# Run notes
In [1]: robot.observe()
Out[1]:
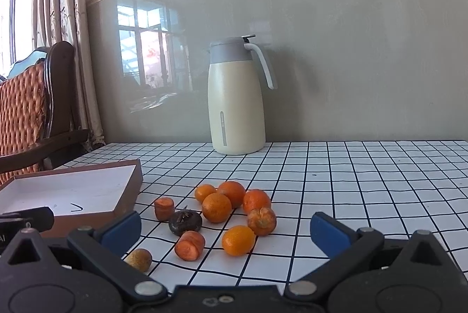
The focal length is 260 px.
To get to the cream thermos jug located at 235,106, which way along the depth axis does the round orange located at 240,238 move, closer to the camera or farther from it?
Farther.
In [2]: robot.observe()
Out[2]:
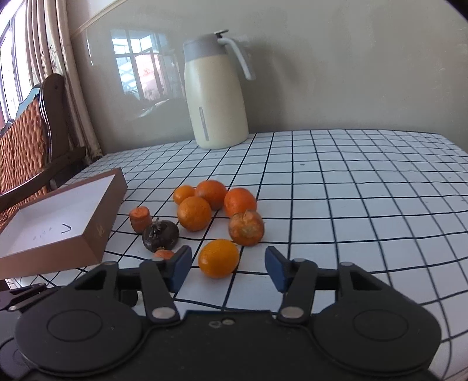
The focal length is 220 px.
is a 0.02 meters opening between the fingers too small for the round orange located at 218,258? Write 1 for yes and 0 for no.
1
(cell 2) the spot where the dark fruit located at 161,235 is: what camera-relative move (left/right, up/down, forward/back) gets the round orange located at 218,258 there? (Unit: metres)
Left: 0.064 meters; up: 0.012 meters; forward: 0.045 meters.
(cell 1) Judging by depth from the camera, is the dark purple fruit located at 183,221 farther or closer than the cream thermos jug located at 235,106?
Closer.
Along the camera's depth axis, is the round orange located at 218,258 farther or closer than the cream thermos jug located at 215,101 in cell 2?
Closer.
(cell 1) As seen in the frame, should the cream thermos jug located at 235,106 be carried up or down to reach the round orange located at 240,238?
Down.
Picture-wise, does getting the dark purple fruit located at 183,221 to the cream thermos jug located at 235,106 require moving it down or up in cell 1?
Up.
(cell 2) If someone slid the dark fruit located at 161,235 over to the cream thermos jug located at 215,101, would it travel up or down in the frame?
Up.
